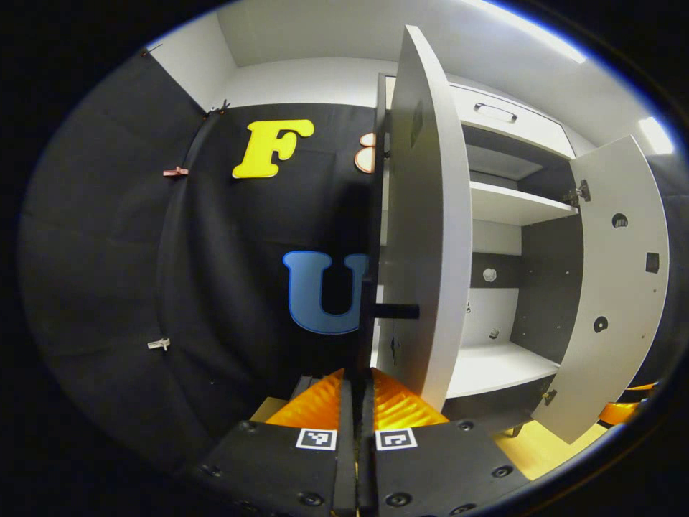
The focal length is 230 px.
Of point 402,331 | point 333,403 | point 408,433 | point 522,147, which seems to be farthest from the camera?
point 522,147

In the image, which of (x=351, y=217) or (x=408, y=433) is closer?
(x=408, y=433)

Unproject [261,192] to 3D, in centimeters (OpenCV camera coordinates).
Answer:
(-26.9, -24.3, 68.0)

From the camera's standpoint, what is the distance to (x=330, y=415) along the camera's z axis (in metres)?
0.078

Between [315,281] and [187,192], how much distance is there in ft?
1.841

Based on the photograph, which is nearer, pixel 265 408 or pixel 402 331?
pixel 402 331

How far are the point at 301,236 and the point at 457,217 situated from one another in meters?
0.629

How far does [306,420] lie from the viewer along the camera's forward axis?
0.073 metres

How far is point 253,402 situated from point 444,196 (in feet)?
3.055

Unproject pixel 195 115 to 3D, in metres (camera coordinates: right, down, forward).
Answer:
(-0.617, -0.657, 0.606)

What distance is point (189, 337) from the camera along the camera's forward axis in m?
0.610

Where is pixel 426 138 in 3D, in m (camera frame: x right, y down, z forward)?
(0.048, -0.082, 0.113)

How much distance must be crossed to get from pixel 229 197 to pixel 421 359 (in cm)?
75.6

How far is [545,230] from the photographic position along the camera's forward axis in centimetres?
44.8

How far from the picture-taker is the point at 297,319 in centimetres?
68.8

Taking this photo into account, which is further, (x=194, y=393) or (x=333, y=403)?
(x=194, y=393)

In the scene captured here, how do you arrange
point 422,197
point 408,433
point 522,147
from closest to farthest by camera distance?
point 408,433, point 422,197, point 522,147

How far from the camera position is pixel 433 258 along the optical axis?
0.104 m

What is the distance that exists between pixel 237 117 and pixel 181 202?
17.65 inches

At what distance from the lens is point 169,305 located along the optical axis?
1.924 ft

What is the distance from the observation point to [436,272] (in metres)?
0.099

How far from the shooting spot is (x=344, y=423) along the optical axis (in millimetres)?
71

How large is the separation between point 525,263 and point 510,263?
52 millimetres
